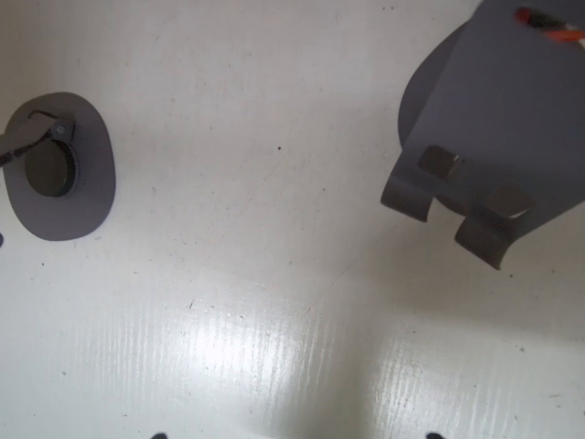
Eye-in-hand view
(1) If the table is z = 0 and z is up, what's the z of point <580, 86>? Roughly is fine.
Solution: Approximately 8 cm
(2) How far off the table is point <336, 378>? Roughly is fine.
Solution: Approximately 0 cm
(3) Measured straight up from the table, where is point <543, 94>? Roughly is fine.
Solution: Approximately 7 cm
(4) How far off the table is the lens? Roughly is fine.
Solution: Approximately 17 cm
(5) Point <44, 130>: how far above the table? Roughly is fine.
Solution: Approximately 2 cm
